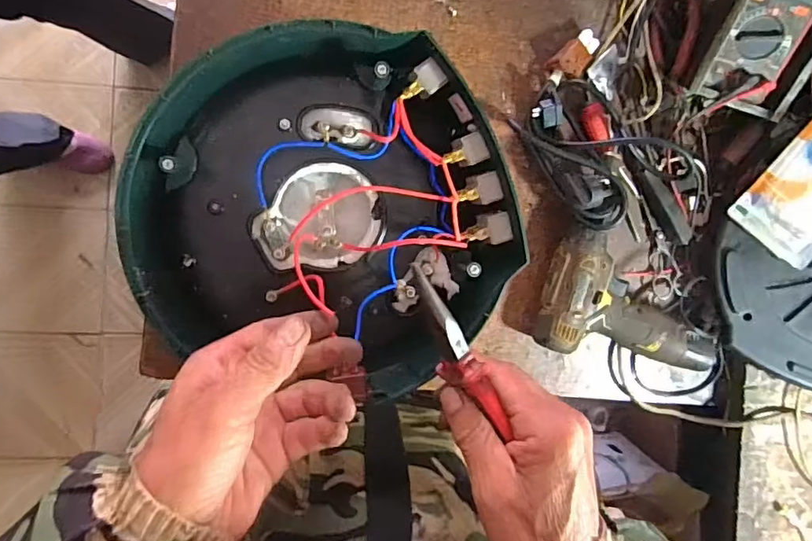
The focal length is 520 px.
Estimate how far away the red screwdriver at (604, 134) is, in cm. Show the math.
Opposite edges: (588, 103), (641, 242)
Actual size parallel to the image plane ≈ 16.4 cm
Apparent size = sqrt((641 - 588)^2 + (242 - 103)^2) = 149 px
Depth = focal length * actual size / apparent size = 520 * 16.4 / 149 = 57.2 cm
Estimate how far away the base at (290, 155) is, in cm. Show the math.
Opposite edges: (114, 209), (520, 209)
Actual size parallel to the image plane ≈ 29.7 cm
Apparent size = 520 - 114 = 406 px
Depth = focal length * actual size / apparent size = 520 * 29.7 / 406 = 38.0 cm
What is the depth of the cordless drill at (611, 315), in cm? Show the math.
Opposite edges: (536, 315), (716, 349)
Actual size parallel to the image plane ≈ 19.8 cm
Apparent size = sqrt((716 - 536)^2 + (349 - 315)^2) = 183 px
Depth = focal length * actual size / apparent size = 520 * 19.8 / 183 = 56.3 cm
